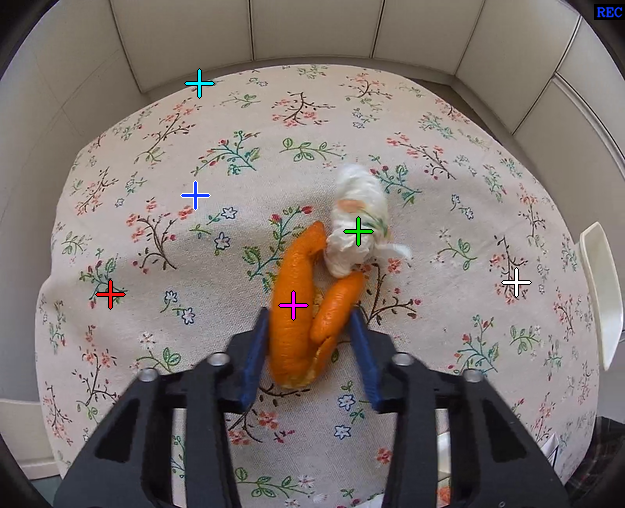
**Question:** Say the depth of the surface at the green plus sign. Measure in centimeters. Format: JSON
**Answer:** {"result_cm": 11.8}

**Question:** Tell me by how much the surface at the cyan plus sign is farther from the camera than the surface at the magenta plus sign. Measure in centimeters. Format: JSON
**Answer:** {"result_cm": 8.2}

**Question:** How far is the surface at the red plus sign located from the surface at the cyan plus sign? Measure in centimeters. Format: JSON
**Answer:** {"result_cm": 22.4}

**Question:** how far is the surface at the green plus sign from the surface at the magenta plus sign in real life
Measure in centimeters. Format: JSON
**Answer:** {"result_cm": 4.8}

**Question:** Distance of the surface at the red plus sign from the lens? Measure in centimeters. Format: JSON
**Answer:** {"result_cm": 11.2}

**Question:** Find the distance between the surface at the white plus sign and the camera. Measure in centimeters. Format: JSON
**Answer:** {"result_cm": 14.1}

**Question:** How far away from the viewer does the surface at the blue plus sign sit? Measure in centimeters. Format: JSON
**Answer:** {"result_cm": 14.0}

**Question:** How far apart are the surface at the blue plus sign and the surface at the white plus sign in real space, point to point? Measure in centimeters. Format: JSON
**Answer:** {"result_cm": 24.8}

